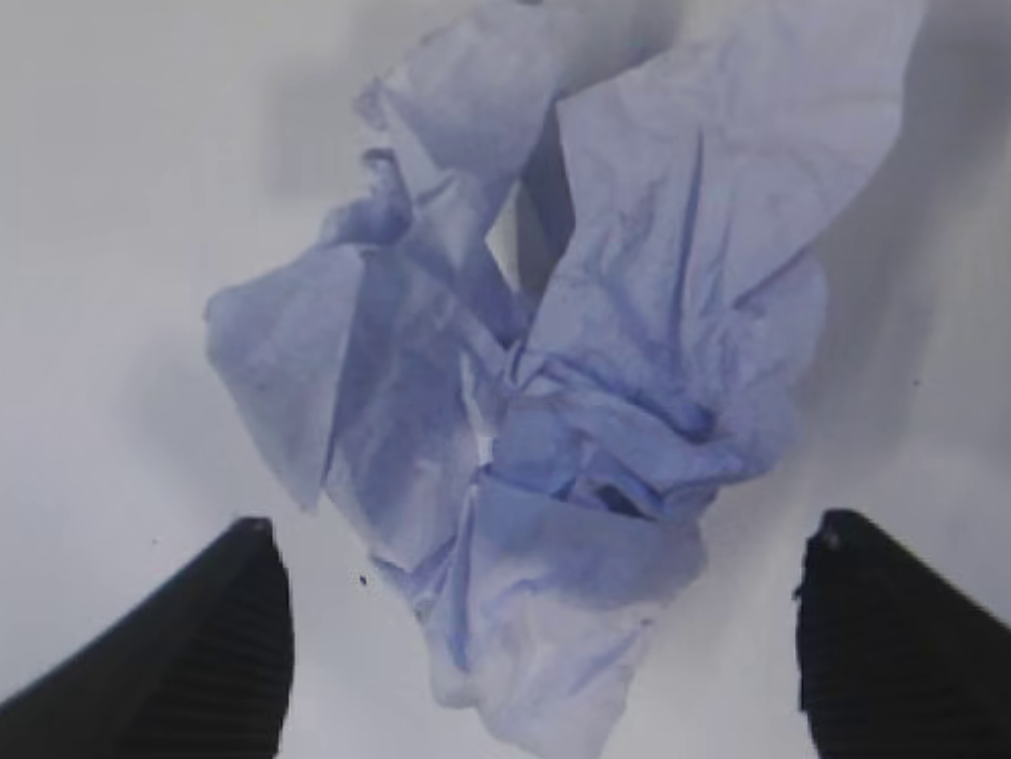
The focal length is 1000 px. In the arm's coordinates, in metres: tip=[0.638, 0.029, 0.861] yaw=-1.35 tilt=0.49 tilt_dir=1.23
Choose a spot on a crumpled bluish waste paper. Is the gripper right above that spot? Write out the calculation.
Crumpled bluish waste paper: pixel (566, 395)
Spot straight below the gripper: (577, 508)
Gap right in the picture ≈ -0.004 m
Gap up in the picture ≈ 0.015 m
Picture right, in the arm's axes = (cos(yaw), sin(yaw)) = (cos(-1.35), sin(-1.35)) = (0.219, -0.976)
Picture up, in the arm's axes = (-sin(yaw), cos(yaw)) = (0.976, 0.219)
Move = gap right × picture right + gap up × picture up = -0.004 × (0.219, -0.976) + 0.015 × (0.976, 0.219) = (0.014, 0.007) m
New position = tip + move = (0.638, 0.029) + (0.014, 0.007) = (0.652, 0.036) m
Length of the move = √(0.014² + 0.007²) = 0.016 m
Lined up (within 0.02 m)? 0.016 < 0.02, so yes
